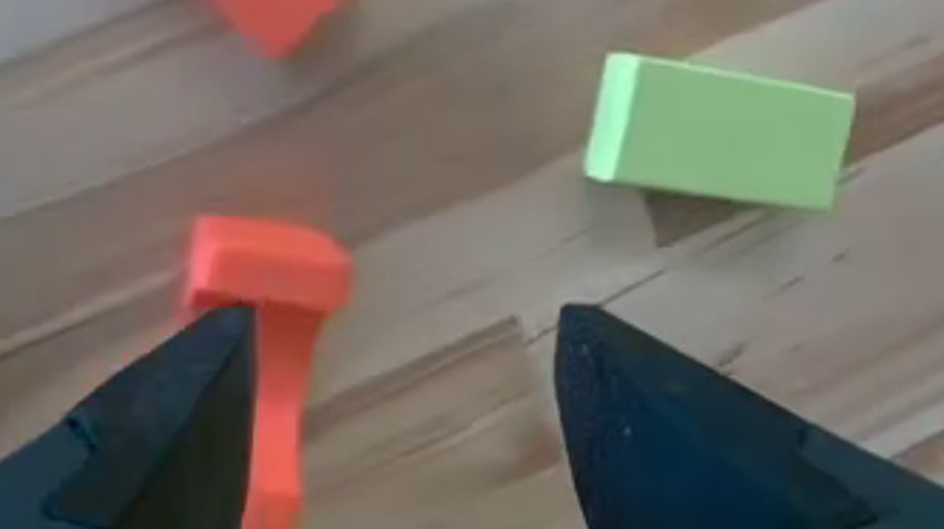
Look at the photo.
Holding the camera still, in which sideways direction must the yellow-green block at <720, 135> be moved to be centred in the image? left
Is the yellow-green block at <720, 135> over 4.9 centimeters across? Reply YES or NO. NO
